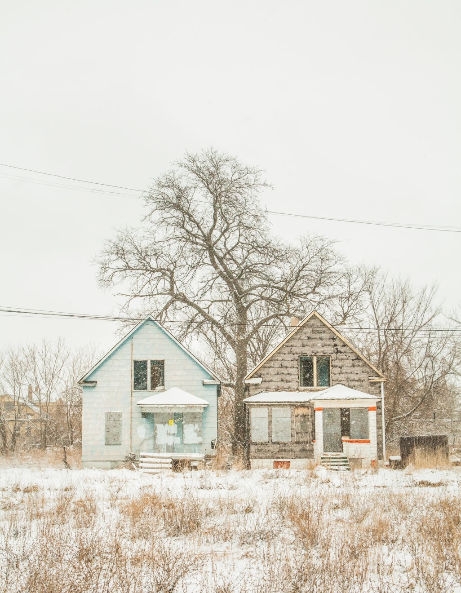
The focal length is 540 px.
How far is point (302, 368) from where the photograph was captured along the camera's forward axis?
988 inches

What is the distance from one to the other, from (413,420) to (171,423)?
56.6ft

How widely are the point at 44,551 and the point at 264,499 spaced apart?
242 inches

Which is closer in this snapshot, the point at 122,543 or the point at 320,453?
the point at 122,543

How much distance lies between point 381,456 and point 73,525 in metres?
17.3

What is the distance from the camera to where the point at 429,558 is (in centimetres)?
757

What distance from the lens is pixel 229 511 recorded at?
421 inches

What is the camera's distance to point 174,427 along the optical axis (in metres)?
23.5

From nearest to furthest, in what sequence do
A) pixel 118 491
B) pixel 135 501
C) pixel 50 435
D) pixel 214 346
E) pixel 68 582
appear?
pixel 68 582 → pixel 135 501 → pixel 118 491 → pixel 214 346 → pixel 50 435

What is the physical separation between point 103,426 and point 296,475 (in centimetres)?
977

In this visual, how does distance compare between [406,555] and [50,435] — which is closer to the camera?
[406,555]

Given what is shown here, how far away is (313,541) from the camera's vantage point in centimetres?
839

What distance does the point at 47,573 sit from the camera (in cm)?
650

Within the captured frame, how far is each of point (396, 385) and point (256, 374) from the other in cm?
1219

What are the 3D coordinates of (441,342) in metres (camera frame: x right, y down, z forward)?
(13.31, 2.94, 33.88)

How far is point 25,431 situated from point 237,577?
45.7m

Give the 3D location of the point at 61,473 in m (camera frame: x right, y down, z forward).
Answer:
(-6.01, 6.30, 19.03)

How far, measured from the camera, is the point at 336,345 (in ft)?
80.4

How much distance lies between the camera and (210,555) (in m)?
8.07

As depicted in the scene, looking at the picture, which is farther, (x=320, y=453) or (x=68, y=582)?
(x=320, y=453)

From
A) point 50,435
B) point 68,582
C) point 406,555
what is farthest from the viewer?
point 50,435

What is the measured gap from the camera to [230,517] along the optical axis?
10289 mm

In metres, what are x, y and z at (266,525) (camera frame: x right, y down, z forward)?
(0.62, 3.99, 9.33)
